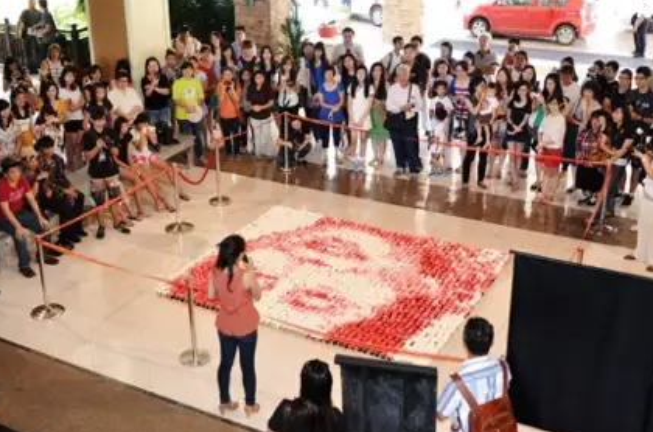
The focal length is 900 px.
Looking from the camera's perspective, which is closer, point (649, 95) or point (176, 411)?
point (176, 411)

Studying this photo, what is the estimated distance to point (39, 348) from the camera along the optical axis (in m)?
8.30

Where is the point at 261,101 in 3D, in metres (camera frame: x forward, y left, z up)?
(11.95, 0.86, 1.52)

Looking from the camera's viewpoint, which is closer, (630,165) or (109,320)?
(109,320)

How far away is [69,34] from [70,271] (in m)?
8.72

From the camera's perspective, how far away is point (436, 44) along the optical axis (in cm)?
2047

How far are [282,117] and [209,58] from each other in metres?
1.52

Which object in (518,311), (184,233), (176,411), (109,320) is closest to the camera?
(518,311)

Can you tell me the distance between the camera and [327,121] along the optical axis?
11872 millimetres

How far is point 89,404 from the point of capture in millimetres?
7482

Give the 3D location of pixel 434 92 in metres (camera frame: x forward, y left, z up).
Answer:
(11.30, -1.35, 1.54)

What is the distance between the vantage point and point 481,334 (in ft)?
16.6

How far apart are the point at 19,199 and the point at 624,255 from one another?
631 cm

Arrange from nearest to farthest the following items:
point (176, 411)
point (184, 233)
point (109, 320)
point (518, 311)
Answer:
point (518, 311) → point (176, 411) → point (109, 320) → point (184, 233)

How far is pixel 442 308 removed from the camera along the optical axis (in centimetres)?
872

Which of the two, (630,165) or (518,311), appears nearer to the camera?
(518,311)

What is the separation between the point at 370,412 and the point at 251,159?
8.09 metres

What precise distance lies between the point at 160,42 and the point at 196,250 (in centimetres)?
497

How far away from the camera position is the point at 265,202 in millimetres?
11182

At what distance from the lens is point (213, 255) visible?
386 inches

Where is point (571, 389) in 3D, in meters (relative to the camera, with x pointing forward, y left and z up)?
(5.43, -1.46, -1.03)

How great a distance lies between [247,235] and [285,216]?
2.08 ft

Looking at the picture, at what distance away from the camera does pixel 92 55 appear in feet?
45.1
